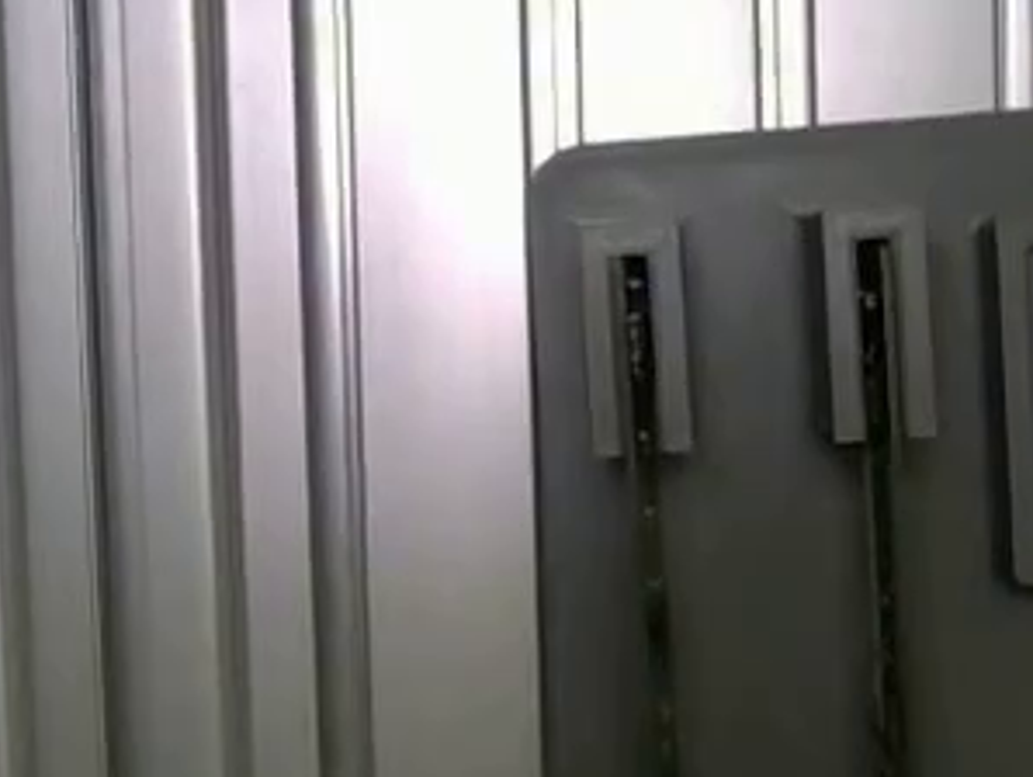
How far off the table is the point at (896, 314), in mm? roughly 28mm
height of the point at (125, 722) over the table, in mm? roughly 0mm
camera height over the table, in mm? roughly 236mm
